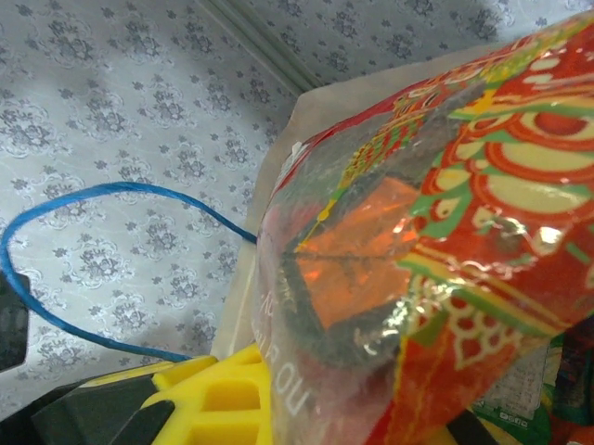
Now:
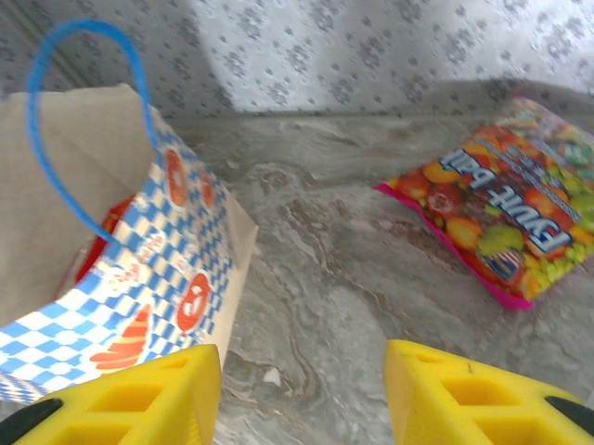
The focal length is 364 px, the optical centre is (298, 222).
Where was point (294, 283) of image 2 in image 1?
out of view
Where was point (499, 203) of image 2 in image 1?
out of view
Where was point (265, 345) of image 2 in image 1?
out of view
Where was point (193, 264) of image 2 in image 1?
out of view
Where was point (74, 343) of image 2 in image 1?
out of view
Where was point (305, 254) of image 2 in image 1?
out of view
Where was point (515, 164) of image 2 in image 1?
out of view
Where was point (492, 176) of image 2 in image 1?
out of view
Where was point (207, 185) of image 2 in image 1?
out of view
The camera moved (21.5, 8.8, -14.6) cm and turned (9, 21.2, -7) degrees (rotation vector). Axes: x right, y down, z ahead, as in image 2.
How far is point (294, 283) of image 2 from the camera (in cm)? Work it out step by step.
Match in image 1: out of view, so can't triangulate
Estimated depth ≈ 46.8 cm
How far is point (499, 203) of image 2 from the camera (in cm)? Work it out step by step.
Match in image 1: out of view, so can't triangulate
Estimated depth ≈ 38.7 cm
